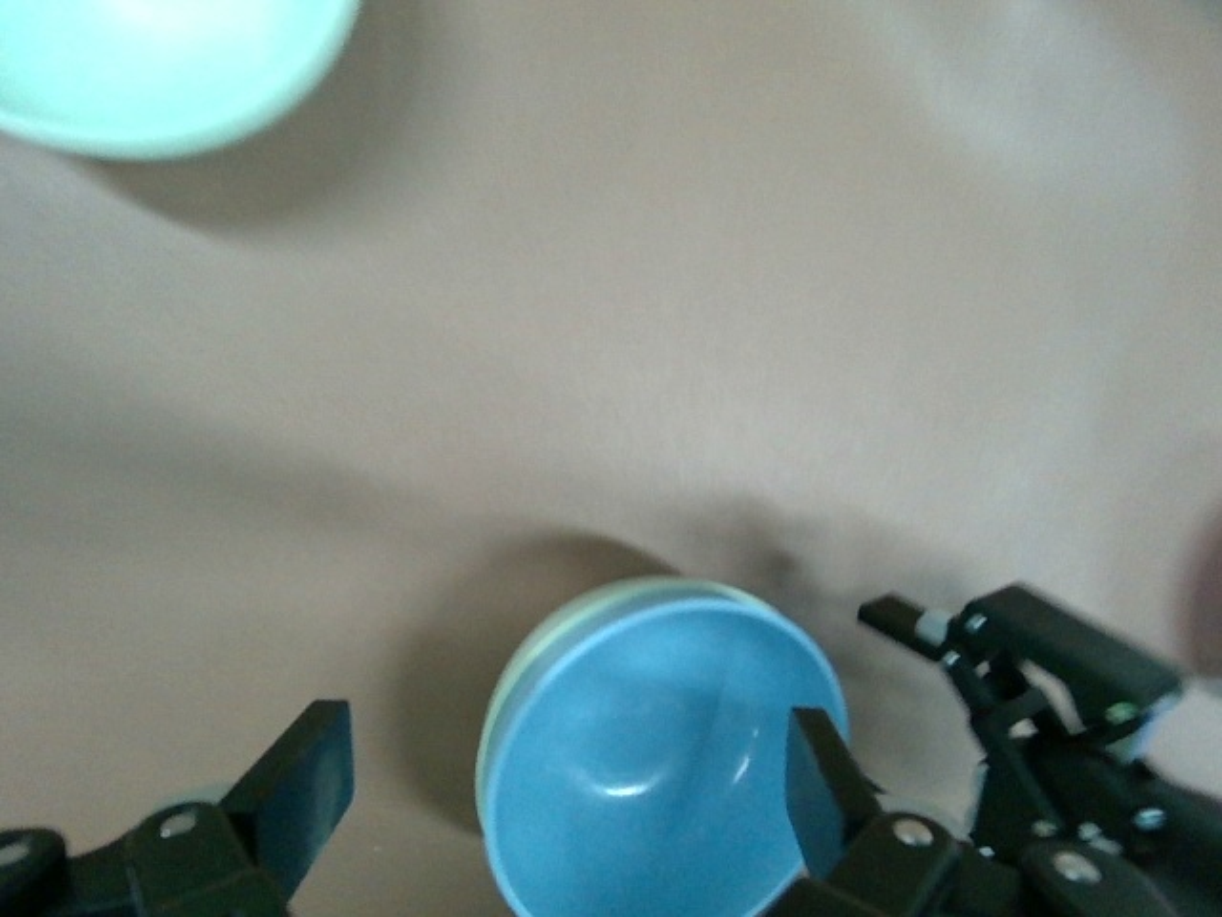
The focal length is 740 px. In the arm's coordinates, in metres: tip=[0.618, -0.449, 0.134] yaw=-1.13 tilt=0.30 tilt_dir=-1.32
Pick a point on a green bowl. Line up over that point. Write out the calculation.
Green bowl: pixel (501, 713)
Spot straight below the gripper: (492, 579)
Error right in the picture ≈ -0.006 m
Error up in the picture ≈ -0.027 m
Picture right, in the arm's axes = (cos(yaw), sin(yaw)) = (cos(-1.13), sin(-1.13)) = (0.427, -0.904)
Picture up, in the arm's axes = (-sin(yaw), cos(yaw)) = (0.904, 0.427)
Move = error right · picture right + error up · picture up = -0.006 · (0.427, -0.904) + (-0.027) · (0.904, 0.427) = (-0.027, -0.006) m
Goal = tip + move = (0.618, -0.449) + (-0.027, -0.006) = (0.591, -0.455) m
Length of the move = √((-0.027)² + (-0.006)²) = 0.028 m
Already lined up (within 0.02 m)? 0.028 ≥ 0.02, so no
